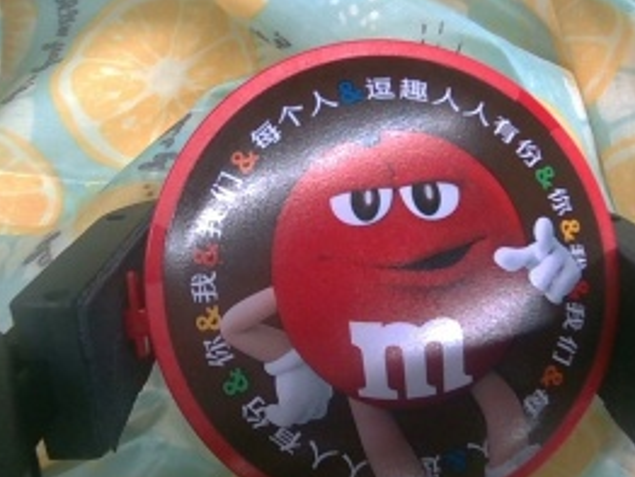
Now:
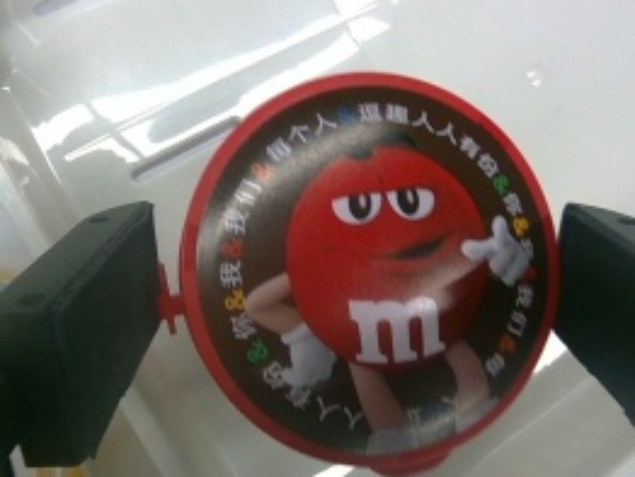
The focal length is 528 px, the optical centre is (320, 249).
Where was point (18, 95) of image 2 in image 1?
out of view
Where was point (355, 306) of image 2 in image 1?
moved
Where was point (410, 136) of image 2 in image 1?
moved
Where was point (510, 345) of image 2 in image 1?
on the gripper
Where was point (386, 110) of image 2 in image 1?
moved
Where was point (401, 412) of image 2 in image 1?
moved
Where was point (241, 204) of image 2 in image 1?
moved
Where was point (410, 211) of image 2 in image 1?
moved
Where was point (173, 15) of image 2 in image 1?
out of view
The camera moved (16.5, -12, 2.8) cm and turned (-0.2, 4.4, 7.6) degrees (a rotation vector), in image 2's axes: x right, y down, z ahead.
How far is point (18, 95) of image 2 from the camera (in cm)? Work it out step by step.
Same point in image 1: out of view, so can't triangulate
Estimated depth: about 14.7 cm
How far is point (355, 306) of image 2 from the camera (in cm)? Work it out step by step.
Same point in image 1: it moved, so can't triangulate
Estimated depth: about 7.6 cm
